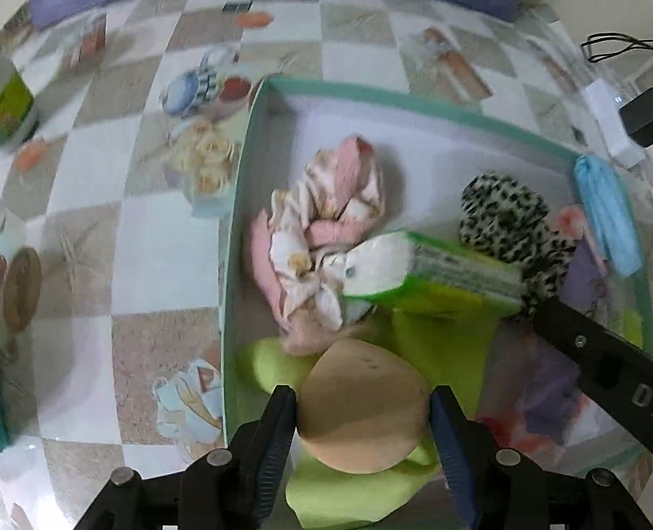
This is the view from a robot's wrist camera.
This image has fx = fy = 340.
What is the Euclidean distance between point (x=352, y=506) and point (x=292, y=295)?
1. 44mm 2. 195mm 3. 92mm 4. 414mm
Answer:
3. 92mm
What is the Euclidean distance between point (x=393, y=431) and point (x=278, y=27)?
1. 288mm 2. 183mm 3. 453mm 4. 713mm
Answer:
1. 288mm
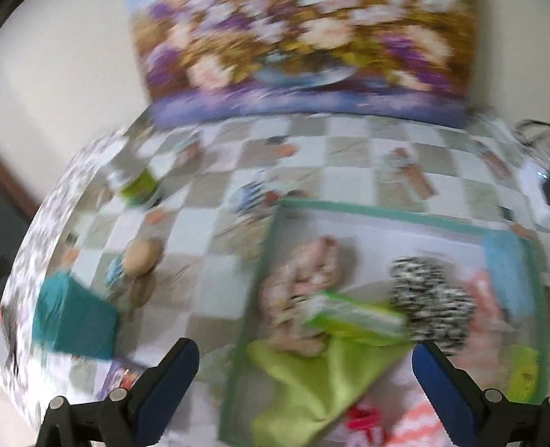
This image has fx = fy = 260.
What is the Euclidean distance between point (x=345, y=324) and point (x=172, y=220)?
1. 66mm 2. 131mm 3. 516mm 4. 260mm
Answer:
4. 260mm
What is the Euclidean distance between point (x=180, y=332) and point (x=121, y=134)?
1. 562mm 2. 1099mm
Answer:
1. 562mm
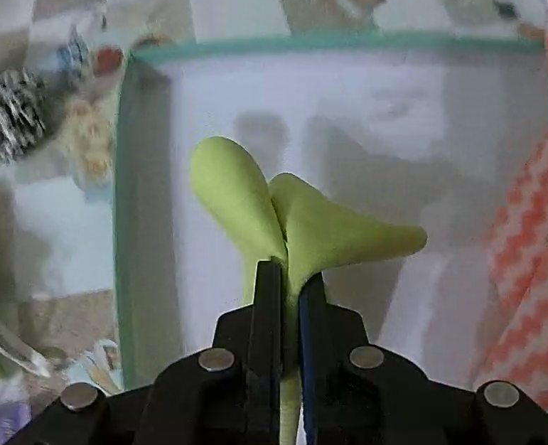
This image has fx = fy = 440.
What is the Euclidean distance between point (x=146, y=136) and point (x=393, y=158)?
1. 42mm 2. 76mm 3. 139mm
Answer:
3. 139mm
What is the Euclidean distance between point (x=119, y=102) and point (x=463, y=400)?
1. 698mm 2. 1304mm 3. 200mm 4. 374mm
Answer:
3. 200mm
